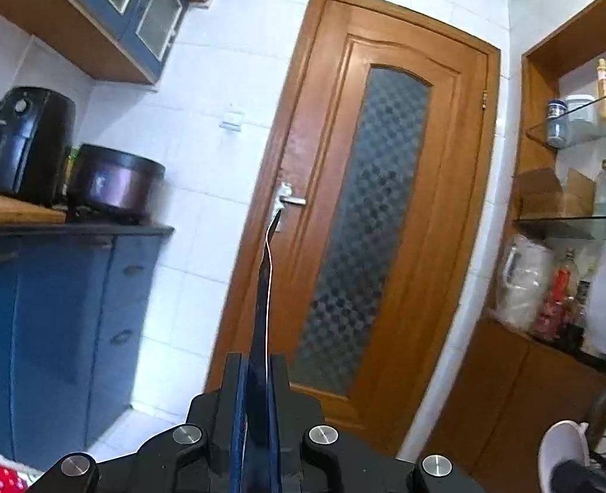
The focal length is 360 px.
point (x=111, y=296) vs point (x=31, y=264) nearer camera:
point (x=31, y=264)
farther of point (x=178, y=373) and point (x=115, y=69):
point (x=178, y=373)
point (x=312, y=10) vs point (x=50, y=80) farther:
point (x=312, y=10)
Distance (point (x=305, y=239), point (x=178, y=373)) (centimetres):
71.8
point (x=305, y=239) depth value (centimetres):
130.6
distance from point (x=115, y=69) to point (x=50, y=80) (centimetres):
24.9
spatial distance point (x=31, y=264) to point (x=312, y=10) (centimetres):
135.9
